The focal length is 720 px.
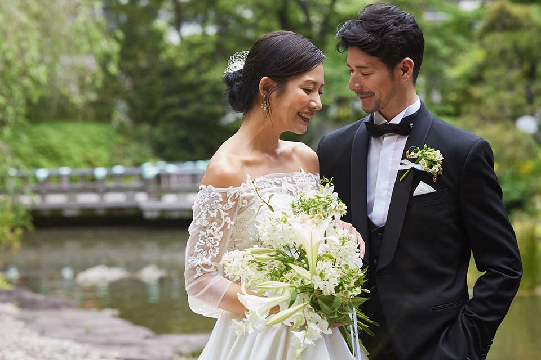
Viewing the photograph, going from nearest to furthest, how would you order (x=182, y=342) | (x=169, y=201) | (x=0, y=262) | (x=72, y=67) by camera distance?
(x=182, y=342) → (x=72, y=67) → (x=0, y=262) → (x=169, y=201)

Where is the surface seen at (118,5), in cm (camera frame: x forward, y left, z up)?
(2839, 604, 691)

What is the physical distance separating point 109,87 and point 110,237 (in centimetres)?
1121

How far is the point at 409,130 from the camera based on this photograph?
104 inches

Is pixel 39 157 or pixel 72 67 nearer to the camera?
pixel 72 67

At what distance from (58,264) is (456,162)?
1287 centimetres

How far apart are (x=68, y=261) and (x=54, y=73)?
18.5 ft

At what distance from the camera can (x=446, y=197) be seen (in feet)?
8.21

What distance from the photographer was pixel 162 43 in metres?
27.7

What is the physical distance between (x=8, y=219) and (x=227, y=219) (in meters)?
7.93

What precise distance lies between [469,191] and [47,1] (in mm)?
7551

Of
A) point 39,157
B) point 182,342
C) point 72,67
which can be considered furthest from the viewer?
point 39,157

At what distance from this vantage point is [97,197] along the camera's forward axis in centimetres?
1998

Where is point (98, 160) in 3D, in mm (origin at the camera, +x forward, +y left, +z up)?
(25406, 6101, 709)

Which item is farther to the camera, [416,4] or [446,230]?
[416,4]

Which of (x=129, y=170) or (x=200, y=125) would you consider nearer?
(x=129, y=170)

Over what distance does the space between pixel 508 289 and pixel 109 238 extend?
16.0 m

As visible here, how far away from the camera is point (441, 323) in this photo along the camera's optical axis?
2.47 meters

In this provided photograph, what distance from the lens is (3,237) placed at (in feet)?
32.3

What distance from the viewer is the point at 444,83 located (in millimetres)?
20344

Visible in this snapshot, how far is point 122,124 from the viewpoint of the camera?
2691 cm

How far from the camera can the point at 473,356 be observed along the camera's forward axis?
95.4 inches

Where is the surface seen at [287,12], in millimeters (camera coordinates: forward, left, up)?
(22375, -536, 5232)
